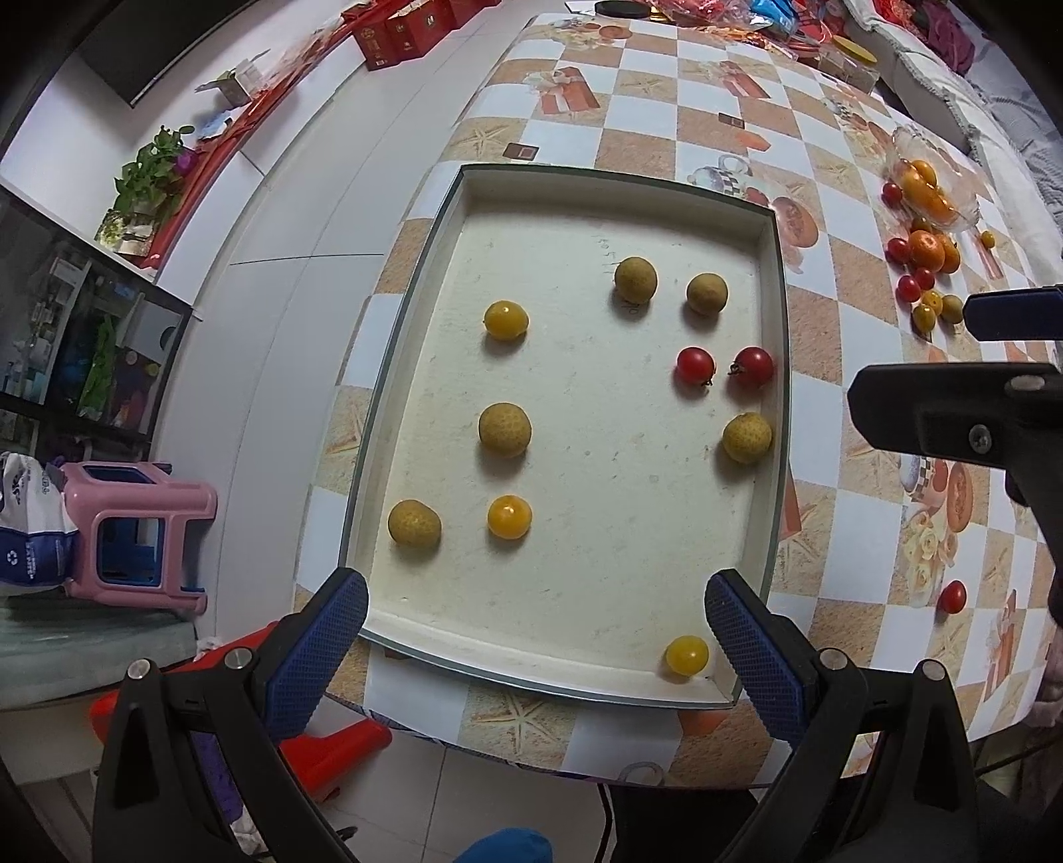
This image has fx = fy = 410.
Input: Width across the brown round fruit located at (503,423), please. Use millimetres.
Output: 26 mm.
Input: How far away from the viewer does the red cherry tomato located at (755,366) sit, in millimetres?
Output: 194 mm.
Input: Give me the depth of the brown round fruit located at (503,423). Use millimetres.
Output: 195 mm.
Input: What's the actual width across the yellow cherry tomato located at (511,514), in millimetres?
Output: 21 mm.
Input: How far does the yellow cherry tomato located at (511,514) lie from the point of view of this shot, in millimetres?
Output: 197 mm.
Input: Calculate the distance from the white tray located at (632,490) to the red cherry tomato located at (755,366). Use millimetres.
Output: 95 mm.
